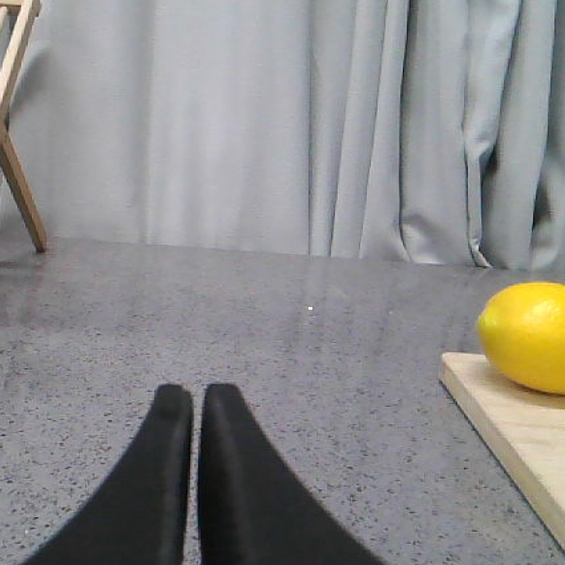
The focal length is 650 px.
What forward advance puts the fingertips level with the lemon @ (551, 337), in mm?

225 millimetres

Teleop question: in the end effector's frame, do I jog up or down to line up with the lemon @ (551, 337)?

Down

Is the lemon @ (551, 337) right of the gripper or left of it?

Right

